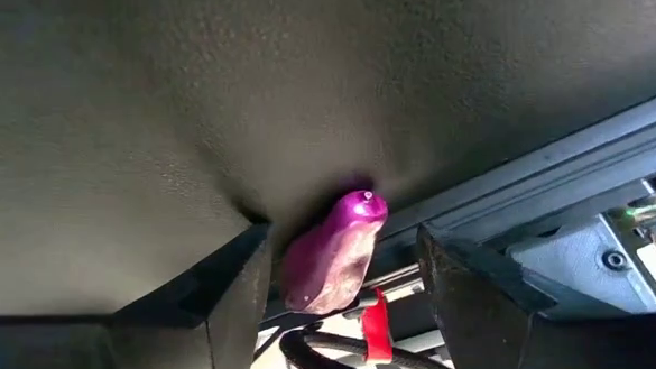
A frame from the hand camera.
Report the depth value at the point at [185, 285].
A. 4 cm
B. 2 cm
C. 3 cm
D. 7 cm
D. 7 cm
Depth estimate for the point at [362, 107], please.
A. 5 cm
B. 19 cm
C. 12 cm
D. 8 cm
D. 8 cm
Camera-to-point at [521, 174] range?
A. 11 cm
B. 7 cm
A. 11 cm
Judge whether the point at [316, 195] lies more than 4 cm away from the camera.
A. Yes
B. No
A. Yes
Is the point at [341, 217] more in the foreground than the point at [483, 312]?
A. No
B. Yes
A. No
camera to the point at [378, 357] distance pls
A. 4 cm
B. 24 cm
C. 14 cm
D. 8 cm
C. 14 cm
